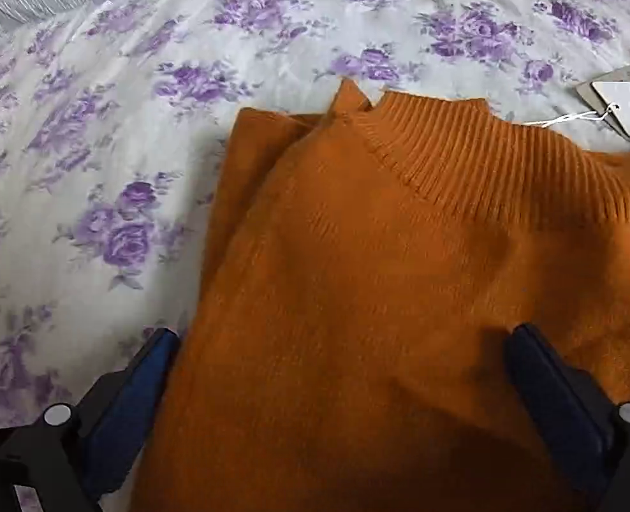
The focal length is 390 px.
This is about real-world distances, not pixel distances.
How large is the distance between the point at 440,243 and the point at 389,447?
63mm

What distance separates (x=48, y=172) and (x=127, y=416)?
160 mm

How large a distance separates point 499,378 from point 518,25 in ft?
0.79

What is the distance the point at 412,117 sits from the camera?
14.8cm

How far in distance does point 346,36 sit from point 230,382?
0.718 feet

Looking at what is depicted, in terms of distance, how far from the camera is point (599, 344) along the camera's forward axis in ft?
0.29

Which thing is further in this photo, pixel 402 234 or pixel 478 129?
pixel 478 129

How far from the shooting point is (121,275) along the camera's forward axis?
14.0 cm

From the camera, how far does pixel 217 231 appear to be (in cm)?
12.8

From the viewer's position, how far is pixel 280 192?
12.2cm

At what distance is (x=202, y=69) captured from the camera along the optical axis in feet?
0.70

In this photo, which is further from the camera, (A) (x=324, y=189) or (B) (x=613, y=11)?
(B) (x=613, y=11)

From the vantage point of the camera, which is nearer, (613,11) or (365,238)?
(365,238)

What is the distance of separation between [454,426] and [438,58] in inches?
8.13

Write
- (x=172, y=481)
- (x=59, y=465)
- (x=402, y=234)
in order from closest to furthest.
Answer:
(x=59, y=465), (x=172, y=481), (x=402, y=234)

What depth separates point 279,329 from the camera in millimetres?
105

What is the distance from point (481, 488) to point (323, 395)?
0.159 feet

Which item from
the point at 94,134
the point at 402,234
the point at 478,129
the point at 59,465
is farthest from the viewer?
the point at 94,134

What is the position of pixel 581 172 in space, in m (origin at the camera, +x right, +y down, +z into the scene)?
(0.093, -0.028, 0.112)

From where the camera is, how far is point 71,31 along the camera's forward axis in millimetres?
300

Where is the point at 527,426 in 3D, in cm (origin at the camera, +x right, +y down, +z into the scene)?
(5.4, 4.6, 8.5)

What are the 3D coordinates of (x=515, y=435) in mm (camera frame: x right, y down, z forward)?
(51, 48, 85)

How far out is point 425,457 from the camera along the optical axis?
87 millimetres
